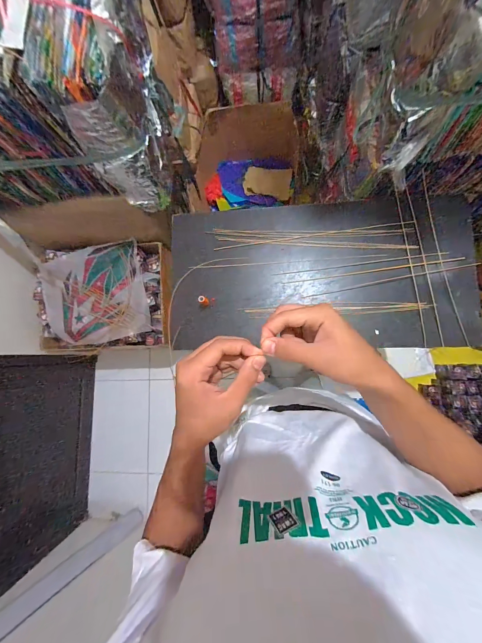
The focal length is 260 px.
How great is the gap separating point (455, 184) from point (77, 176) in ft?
3.755

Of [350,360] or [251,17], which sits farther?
[251,17]

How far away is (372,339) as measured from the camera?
27.00 inches

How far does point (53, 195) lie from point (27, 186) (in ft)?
0.205

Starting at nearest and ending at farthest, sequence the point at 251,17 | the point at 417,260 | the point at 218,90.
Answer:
the point at 417,260, the point at 251,17, the point at 218,90

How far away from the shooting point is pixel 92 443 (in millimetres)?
1456

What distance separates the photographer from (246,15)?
1.045 m

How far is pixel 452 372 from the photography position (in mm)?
1214

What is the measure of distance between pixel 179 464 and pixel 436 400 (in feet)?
4.605

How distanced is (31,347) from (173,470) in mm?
1204

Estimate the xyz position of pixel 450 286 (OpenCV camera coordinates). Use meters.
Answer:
(0.533, -0.088, 0.656)

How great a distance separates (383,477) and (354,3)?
45.12 inches

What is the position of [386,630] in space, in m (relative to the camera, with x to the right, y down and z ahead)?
(0.086, 0.183, 0.153)

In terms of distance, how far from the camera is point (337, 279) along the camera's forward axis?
27.17 inches

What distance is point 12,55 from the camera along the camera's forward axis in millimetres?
458

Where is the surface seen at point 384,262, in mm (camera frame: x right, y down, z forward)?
(376, -154, 676)

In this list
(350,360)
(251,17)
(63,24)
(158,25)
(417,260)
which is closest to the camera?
(350,360)

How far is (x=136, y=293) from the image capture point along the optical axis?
105.0 cm

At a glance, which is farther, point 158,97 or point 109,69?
point 158,97

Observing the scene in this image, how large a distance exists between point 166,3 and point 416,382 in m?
1.964

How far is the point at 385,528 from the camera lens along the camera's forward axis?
201 mm

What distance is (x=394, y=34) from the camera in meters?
0.585

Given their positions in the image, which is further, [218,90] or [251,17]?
[218,90]
